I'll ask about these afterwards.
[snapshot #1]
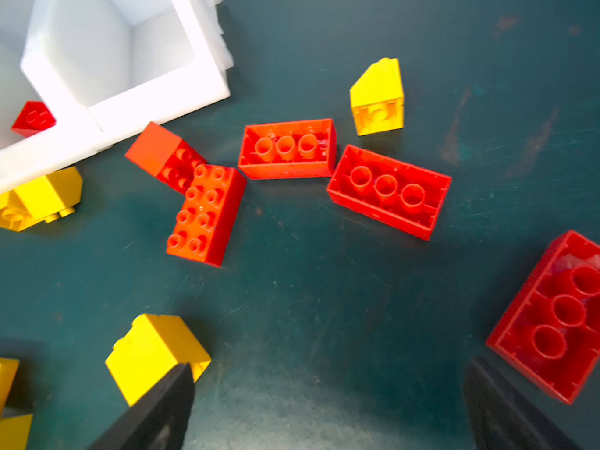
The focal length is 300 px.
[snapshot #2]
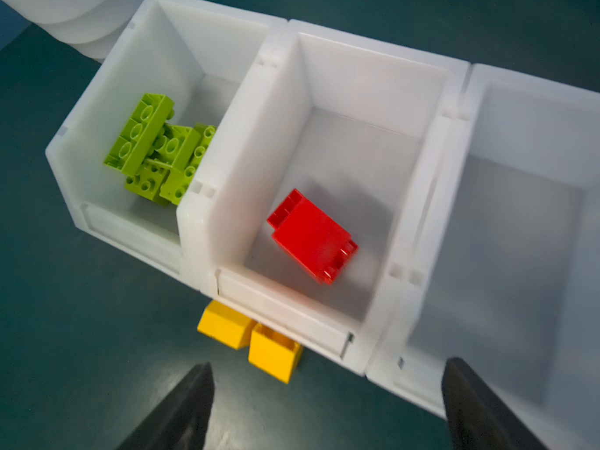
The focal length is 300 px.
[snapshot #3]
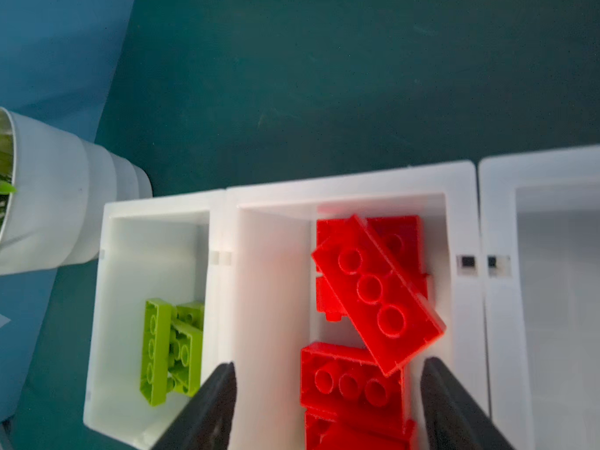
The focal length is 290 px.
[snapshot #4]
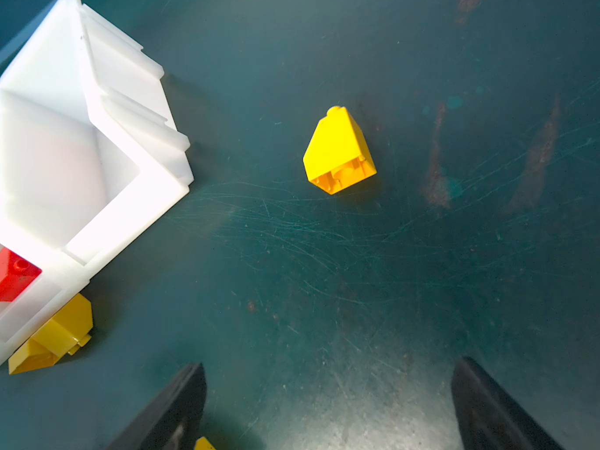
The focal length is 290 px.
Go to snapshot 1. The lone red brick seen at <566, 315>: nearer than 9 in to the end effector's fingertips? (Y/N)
Y
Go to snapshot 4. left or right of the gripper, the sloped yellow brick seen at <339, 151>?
Right
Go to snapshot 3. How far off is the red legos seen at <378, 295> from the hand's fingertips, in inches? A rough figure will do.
2 in
